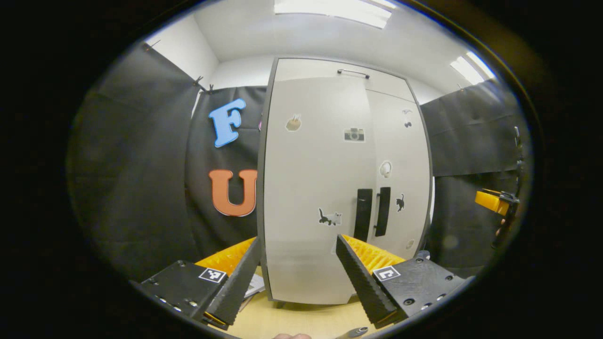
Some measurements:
- How far back from the lens is pixel (305, 235)?
[1] 0.343 meters
[2] 0.076 meters
[3] 0.161 meters
[4] 0.036 meters
- 1
- Distance of pixel (210, 190) from the lens?
[1] 0.485 meters
[2] 1.462 meters
[3] 0.842 meters
[4] 0.279 meters
- 3
- Estimate the camera's range to pixel (207, 121).
[1] 0.854 meters
[2] 0.583 meters
[3] 1.835 meters
[4] 1.252 meters
- 1
- What depth would a depth sensor at the camera report for the white cabinet at (321, 189)?
[1] 0.582 meters
[2] 0.350 meters
- 2
- Looking at this photo, what's the depth of pixel (220, 264)?
[1] 0.077 meters
[2] 0.037 meters
- 1
- What's the distance from my viewpoint to pixel (395, 131)?
[1] 0.386 meters
[2] 0.193 meters
- 1
- distance camera pixel (244, 82)
[1] 0.956 meters
[2] 0.477 meters
- 1
- Distance between pixel (305, 235) and the white cabinet at (321, 189) please
[1] 0.092 meters
[2] 0.137 meters
- 2
